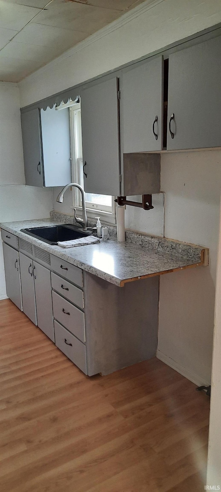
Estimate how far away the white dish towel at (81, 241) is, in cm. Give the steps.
Edge pixels: (59, 246), (98, 238)
True span ≈ 32.6 cm
Span in the image = √((98 - 59)² + (246 - 238)²) = 40 px
Focal length ≈ 360 px
Distance from the camera = focal length × true span / span in the image = 360 × 32.6 / 40 = 293.4 cm
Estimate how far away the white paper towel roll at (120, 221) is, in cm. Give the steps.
Edge pixels: (120, 206), (120, 242)
True span ≈ 28.7 cm
Span in the image = 242 - 206 = 36 px
Distance from the camera = focal length × true span / span in the image = 360 × 28.7 / 36 = 287.0 cm
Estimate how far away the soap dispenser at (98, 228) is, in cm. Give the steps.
Edge pixels: (97, 217), (99, 237)
True span ≈ 17.7 cm
Span in the image = √((99 - 97)² + (237 - 217)²) = 20 px
Distance from the camera = focal length × true span / span in the image = 360 × 17.7 / 20 = 318.6 cm
